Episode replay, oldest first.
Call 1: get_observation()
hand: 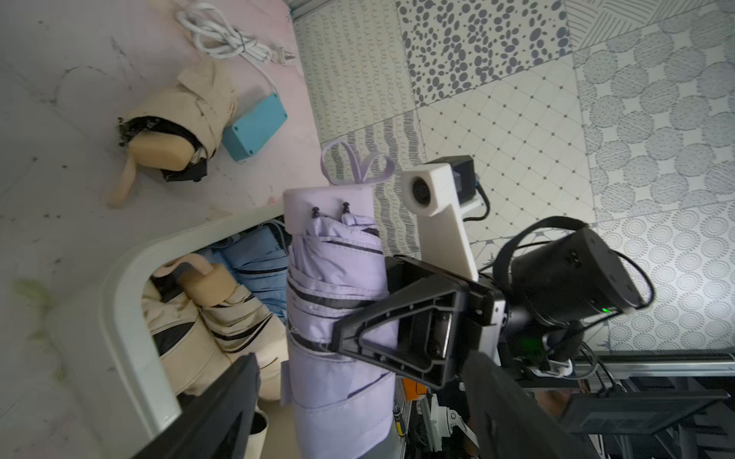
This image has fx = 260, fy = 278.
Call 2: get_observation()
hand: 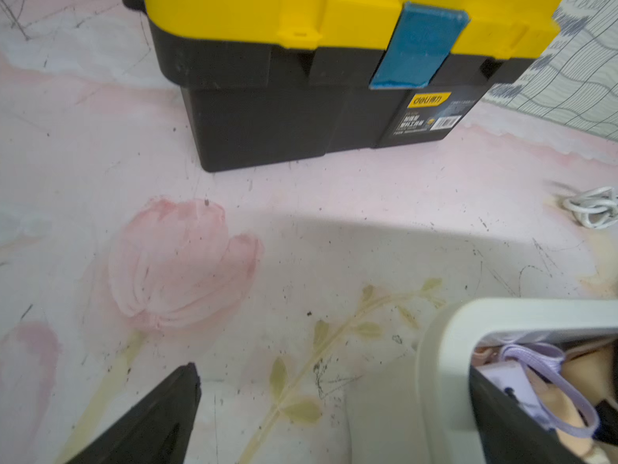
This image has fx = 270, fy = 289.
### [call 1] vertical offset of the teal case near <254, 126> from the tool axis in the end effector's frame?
The up/down offset of the teal case near <254, 126> from the tool axis, in the end effector's frame, is 3.1 cm up.

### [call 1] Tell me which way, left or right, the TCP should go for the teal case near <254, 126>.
To center on the teal case near <254, 126>, the arm must translate left.

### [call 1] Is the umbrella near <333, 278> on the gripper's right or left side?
To bring the tool in line with the umbrella near <333, 278>, nudge it left.

